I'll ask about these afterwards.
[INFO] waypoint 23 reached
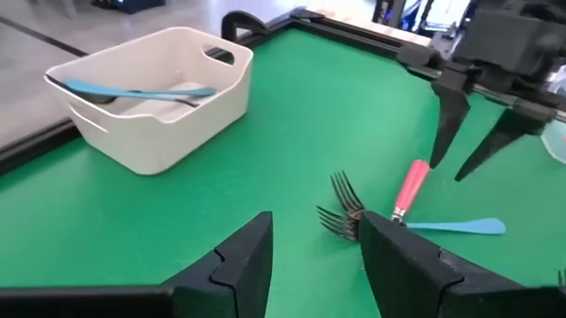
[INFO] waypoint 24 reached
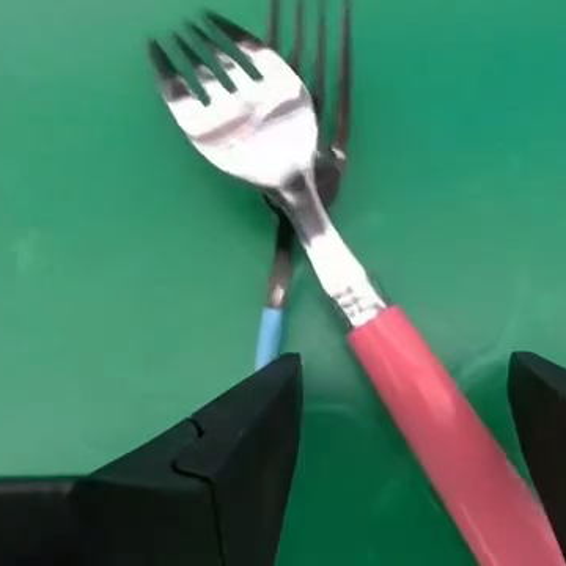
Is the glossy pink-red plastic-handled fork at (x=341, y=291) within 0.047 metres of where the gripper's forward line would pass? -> Yes.
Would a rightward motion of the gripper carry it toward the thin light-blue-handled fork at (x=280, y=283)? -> No.
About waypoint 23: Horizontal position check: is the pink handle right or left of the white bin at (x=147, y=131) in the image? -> Right.
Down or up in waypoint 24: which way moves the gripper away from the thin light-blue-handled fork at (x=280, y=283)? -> Down.
